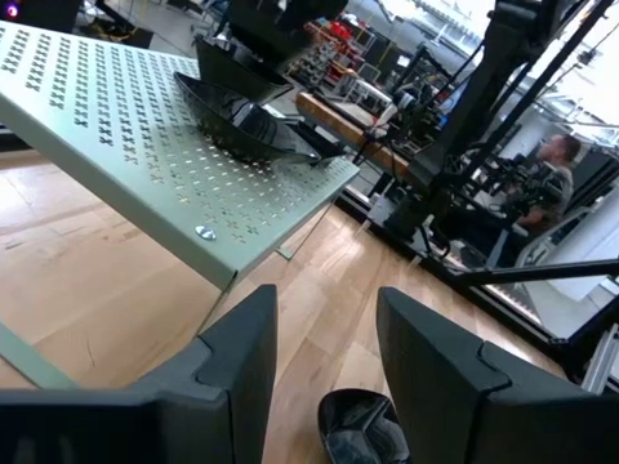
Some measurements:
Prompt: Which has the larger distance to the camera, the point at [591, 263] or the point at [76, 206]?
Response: point at [591, 263]

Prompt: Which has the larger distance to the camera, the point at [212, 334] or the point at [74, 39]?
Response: point at [74, 39]

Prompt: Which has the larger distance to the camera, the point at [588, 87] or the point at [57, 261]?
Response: point at [588, 87]

